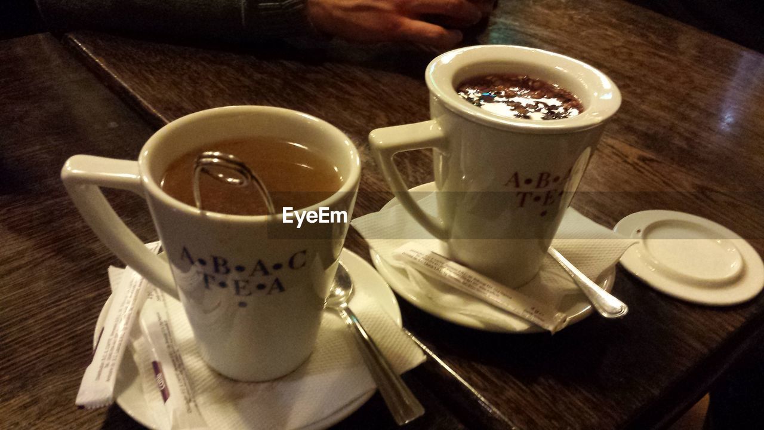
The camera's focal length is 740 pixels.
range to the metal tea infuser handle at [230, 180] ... 11 in
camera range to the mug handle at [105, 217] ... 12 in
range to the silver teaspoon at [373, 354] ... 13 in
